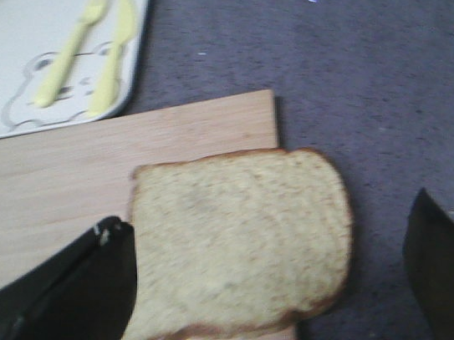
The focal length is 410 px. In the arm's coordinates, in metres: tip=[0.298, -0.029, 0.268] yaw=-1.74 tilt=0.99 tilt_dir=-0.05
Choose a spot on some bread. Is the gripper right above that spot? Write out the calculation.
Bread: pixel (243, 231)
Where the gripper would land: (319, 339)
Error right in the picture ≈ -0.039 m
Error up in the picture ≈ 0.057 m
Picture right, in the arm's axes = (cos(yaw), sin(yaw)) = (cos(-1.74), sin(-1.74)) = (-0.168, -0.986)
Picture up, in the arm's axes = (-sin(yaw), cos(yaw)) = (0.986, -0.168)
Move = error right × picture right + error up × picture up = -0.039 × (-0.168, -0.986) + 0.057 × (0.986, -0.168) = (0.063, 0.029) m
Goal = tip + move = (0.298, -0.029) + (0.063, 0.029) = (0.361, 0.000) m
Length of the move = √(0.063² + 0.029²) = 0.069 m
Lined up (within 0.02 m)? 0.069 ≥ 0.02, so no
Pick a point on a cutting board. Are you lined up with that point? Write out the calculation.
Cutting board: pixel (62, 179)
Where the gripper would land: (319, 339)
Error right in the picture ≈ -0.186 m
Error up in the picture ≈ 0.116 m
Picture right, in the arm's axes = (cos(yaw), sin(yaw)) = (cos(-1.74), sin(-1.74)) = (-0.168, -0.986)
Picture up, in the arm's axes = (-sin(yaw), cos(yaw)) = (0.986, -0.168)
Move = error right × picture right + error up × picture up = -0.186 × (-0.168, -0.986) + 0.116 × (0.986, -0.168) = (0.146, 0.164) m
Goal = tip + move = (0.298, -0.029) + (0.146, 0.164) = (0.444, 0.135) m
Length of the move = √(0.146² + 0.164²) = 0.220 m
Lined up (within 0.02 m)? 0.220 ≥ 0.02, so no
